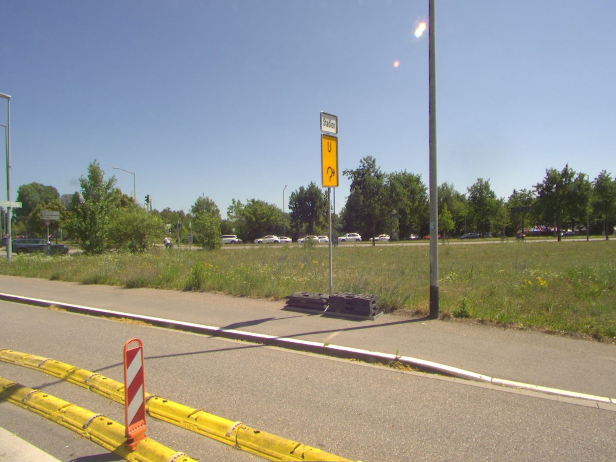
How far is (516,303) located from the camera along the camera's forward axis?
722 cm

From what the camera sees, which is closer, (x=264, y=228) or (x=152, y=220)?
(x=152, y=220)

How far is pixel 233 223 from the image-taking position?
72.3m

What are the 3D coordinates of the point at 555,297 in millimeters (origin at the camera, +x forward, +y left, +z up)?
(6930, -4549, -1178)

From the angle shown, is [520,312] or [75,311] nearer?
[520,312]

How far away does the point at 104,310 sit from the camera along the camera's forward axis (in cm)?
764

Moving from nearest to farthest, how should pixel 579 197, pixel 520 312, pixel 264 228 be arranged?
pixel 520 312 → pixel 579 197 → pixel 264 228

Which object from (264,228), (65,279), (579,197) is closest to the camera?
(65,279)

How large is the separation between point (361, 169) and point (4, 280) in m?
38.3

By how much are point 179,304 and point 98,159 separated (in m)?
20.7

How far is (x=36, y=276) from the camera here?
546 inches

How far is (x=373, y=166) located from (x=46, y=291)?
40612mm

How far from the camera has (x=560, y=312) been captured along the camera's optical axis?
5.99 meters

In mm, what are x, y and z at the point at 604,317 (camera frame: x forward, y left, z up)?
(5679, -4457, -1245)

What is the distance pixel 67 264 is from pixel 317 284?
486 inches

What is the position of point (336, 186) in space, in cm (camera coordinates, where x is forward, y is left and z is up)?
(719, -54, 82)

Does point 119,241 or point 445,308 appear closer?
point 445,308

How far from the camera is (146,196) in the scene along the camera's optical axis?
4367cm

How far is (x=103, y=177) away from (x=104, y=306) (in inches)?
762

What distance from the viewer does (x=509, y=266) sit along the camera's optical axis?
16.8 metres

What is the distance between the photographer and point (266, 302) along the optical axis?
26.3 ft

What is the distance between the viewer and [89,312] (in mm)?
7875

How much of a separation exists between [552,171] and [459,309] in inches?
2374
